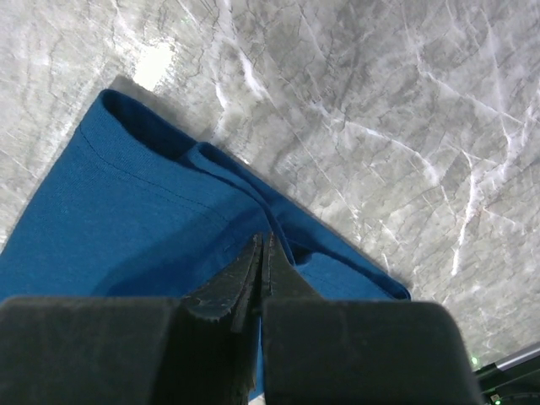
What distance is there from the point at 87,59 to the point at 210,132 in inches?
2.27

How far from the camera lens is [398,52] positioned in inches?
5.49

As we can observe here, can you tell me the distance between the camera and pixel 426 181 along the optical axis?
0.586 feet

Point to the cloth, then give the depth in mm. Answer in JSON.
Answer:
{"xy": [126, 211], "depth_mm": 178}

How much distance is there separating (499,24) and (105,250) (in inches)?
8.93

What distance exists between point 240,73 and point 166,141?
0.047m

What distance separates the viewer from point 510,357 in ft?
0.969

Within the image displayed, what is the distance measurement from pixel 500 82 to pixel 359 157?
2.77 inches

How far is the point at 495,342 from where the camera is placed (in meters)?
0.280

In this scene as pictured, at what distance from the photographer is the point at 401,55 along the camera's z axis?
14.0 cm

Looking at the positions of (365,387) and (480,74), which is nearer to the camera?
(365,387)

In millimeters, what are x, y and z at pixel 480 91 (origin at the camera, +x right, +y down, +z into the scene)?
(94, -50, 151)

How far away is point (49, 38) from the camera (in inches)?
5.12

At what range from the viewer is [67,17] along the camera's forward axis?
126mm

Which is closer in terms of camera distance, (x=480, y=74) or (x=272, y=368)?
(x=272, y=368)

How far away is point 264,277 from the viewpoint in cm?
9.5

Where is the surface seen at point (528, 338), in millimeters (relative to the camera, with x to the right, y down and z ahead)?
(214, 117, 278)
